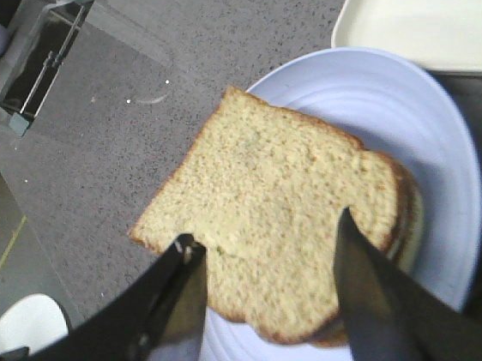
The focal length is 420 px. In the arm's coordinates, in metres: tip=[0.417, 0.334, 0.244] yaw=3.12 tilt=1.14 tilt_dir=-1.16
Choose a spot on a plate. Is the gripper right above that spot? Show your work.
Plate: at (370, 93)
Spot straight below the gripper: (440, 325)
Gap right in the picture ~ 0.000 m
Gap up in the picture ~ 0.121 m
Picture right, in the arm's axes = (cos(yaw), sin(yaw)) = (cos(3.12), sin(3.12)) = (-1.000, 0.022)
Picture up, in the arm's axes = (-sin(yaw), cos(yaw)) = (-0.022, -1.000)
Move = gap right * picture right + gap up * picture up = 0.000 * (-1.000, 0.022) + 0.121 * (-0.022, -1.000) = (-0.003, -0.121) m
Target = tip + move = (0.417, 0.334) + (-0.003, -0.121) = (0.414, 0.213) m
Distance to move = sqrt((-0.003)**2 + (-0.121)**2) = 0.121 m
Lined up (within 0.02 m)? 0.121 >= 0.02, so no
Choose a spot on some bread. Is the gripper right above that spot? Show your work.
Bread: at (260, 189)
Spot straight below the gripper: (440, 325)
Gap right in the picture ~ -0.054 m
Gap up in the picture ~ 0.067 m
Picture right, in the arm's axes = (cos(yaw), sin(yaw)) = (cos(3.12), sin(3.12)) = (-1.000, 0.022)
Picture up, in the arm's axes = (-sin(yaw), cos(yaw)) = (-0.022, -1.000)
Move = gap right * picture right + gap up * picture up = -0.054 * (-1.000, 0.022) + 0.067 * (-0.022, -1.000) = (0.053, -0.068) m
Target = tip + move = (0.417, 0.334) + (0.053, -0.068) = (0.470, 0.266) m
Distance to move = sqrt(0.053**2 + (-0.068)**2) = 0.086 m
Lined up (within 0.02 m)? 0.086 >= 0.02, so no
